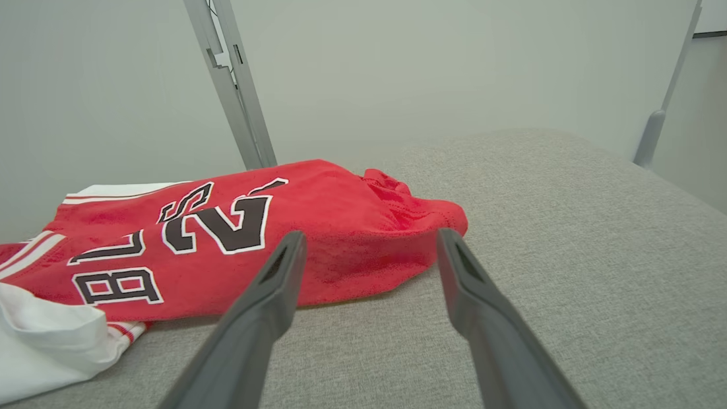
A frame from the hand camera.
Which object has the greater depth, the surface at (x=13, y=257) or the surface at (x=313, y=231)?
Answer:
the surface at (x=13, y=257)
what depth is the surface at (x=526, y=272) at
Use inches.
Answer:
9.4 in
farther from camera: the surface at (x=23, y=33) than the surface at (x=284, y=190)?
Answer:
yes
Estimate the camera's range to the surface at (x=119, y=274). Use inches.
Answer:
8.8 in
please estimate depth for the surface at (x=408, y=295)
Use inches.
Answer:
9.1 in
